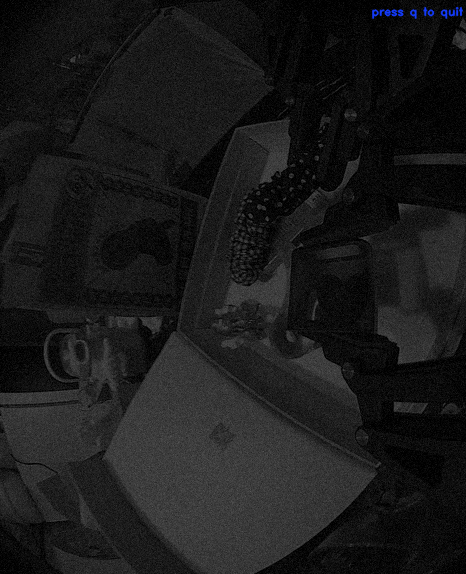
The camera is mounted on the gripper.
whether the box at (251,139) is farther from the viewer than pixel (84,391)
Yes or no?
no
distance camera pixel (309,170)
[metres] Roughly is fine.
around 0.11 metres
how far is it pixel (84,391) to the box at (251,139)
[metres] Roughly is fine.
around 0.81 metres
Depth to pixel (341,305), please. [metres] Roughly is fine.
around 0.09 metres
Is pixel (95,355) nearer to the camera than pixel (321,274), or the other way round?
pixel (321,274)
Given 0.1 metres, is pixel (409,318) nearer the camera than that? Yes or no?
no
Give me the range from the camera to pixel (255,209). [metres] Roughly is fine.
around 0.13 metres
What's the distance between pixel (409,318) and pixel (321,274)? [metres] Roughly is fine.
around 0.10 metres
